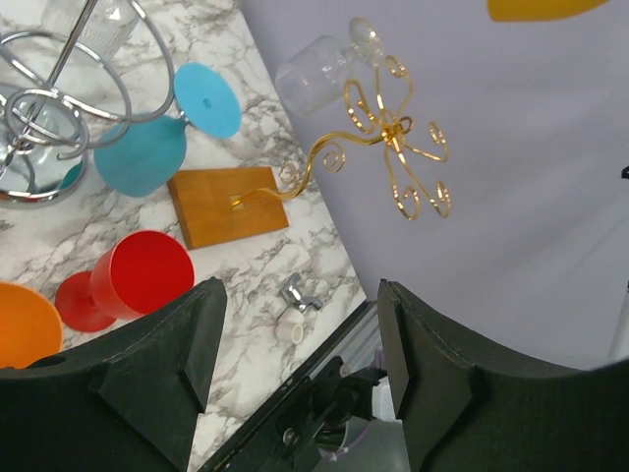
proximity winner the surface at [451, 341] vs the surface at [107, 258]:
surface at [451, 341]
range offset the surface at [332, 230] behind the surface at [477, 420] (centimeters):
80.2
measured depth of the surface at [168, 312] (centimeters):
10.6
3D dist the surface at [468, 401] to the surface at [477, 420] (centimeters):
0.3
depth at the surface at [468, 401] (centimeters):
6.3
